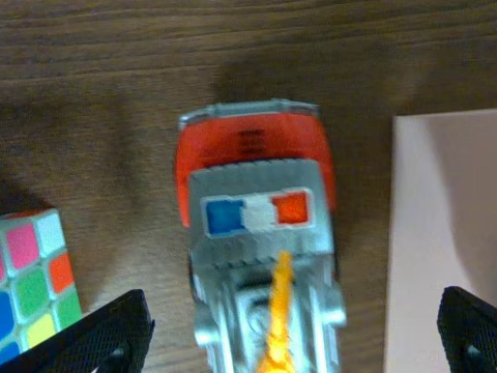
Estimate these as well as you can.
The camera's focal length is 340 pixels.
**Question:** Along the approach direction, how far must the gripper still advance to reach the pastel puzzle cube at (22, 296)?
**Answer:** Around 1.0 inches.

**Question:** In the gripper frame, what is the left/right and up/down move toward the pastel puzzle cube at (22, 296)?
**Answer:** Left by 4.2 inches, then down by 0.9 inches.

